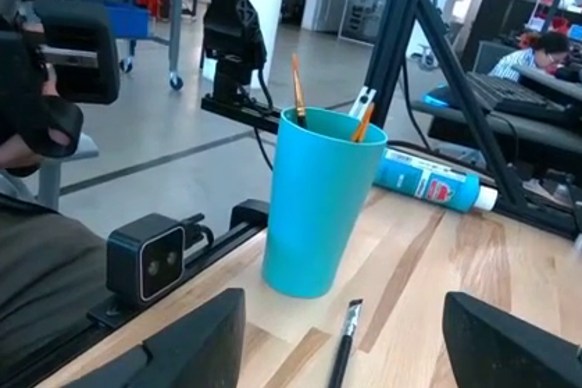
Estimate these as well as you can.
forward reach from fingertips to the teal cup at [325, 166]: 19.1 cm
